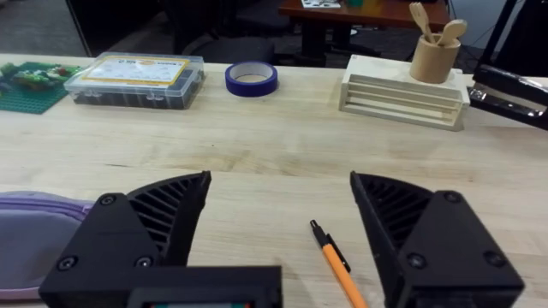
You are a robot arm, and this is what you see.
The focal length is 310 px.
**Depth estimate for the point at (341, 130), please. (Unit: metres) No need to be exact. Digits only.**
0.48

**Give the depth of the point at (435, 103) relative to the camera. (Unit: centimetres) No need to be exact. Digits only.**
49

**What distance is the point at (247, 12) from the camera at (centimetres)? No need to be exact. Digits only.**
200

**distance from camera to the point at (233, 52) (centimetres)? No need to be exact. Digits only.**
159

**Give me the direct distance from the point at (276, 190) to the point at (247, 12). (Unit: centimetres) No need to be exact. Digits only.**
188

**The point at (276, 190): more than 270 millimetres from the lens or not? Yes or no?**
yes

